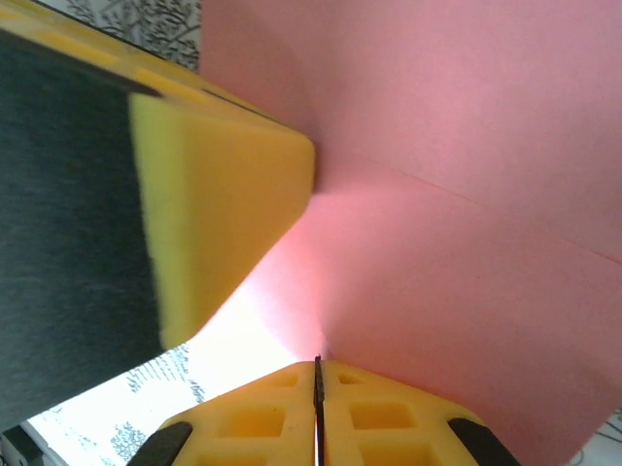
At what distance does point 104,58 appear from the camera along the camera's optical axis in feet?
0.144

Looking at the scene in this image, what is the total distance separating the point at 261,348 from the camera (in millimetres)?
105

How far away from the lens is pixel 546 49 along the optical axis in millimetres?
52

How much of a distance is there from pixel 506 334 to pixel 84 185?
6.9 cm

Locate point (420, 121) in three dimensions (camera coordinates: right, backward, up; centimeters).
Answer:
(1.8, -6.4, 1.9)

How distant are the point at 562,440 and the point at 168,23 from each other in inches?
4.62

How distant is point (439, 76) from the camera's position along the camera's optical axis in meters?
0.060

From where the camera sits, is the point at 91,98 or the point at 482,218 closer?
the point at 91,98

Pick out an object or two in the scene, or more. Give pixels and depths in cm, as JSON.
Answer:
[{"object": "paper", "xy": [457, 223], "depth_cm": 6.6}]

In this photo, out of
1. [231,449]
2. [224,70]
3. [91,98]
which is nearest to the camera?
[91,98]

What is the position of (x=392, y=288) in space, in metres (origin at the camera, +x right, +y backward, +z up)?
(0.016, -0.078, -0.011)

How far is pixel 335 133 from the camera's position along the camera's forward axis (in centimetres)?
7.3

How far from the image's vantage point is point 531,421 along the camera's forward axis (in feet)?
0.233

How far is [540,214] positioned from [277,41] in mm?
56

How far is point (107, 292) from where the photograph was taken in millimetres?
46

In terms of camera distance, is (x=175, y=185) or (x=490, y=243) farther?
(x=490, y=243)

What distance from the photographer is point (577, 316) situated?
6.1 centimetres
